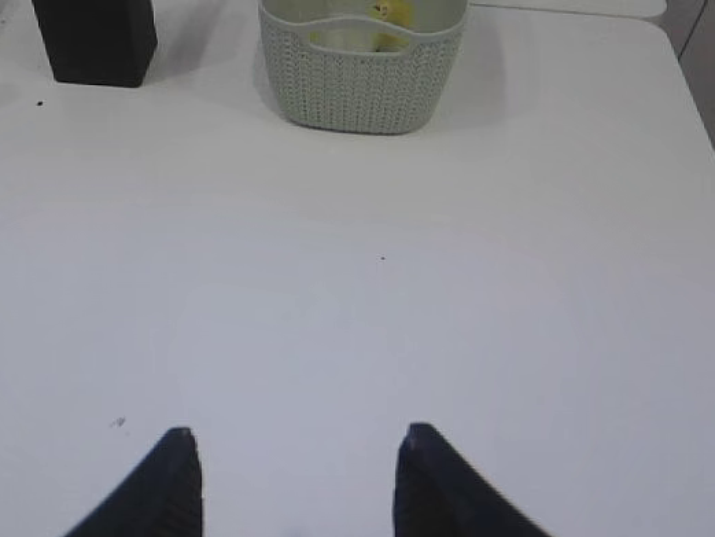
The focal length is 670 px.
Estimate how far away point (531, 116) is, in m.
0.55
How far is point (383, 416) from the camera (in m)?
0.38
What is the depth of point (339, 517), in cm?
34.0
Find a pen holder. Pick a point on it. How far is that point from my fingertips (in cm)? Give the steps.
Where the fingertips would meet: at (295, 445), depth ≈ 12.1 cm
Pen holder: at (96, 39), depth ≈ 53.7 cm
Ahead = object depth - fingertip depth = 53.7 - 12.1 = 41.6 cm
Right of the fingertips ≈ -16.1 cm
Down from the fingertips ≈ -23.5 cm
Total distance = √(ahead² + right² + down²) = √(41.6² + (-16.1)² + (-23.5)²) = 50.4 cm
